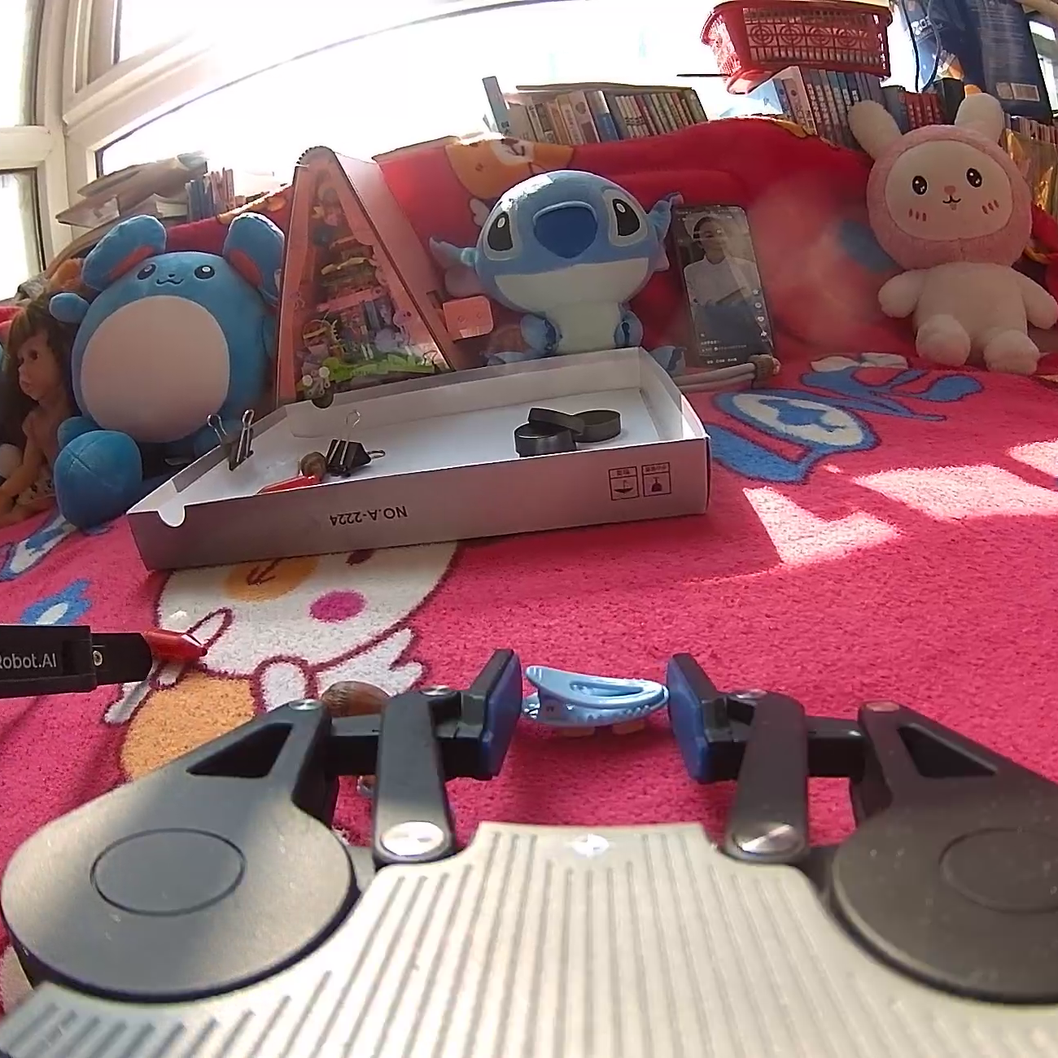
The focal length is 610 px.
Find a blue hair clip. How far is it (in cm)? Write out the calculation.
Pixel: (566, 699)
Edge pixels: (590, 728), (597, 676)
Size in pixels = sqrt((597 - 590)^2 + (728 - 676)^2) = 52 px
Actual size ≈ 1.3 cm
Depth = focal length * actual size / size in pixels = 610 * 1.3 / 52 = 15.2 cm
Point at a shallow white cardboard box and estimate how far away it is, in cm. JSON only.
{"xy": [452, 475], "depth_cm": 25.2}
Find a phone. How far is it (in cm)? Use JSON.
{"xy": [714, 255], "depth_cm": 51.6}
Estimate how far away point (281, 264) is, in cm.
44.2
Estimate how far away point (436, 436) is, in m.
0.41
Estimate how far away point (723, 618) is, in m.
0.20
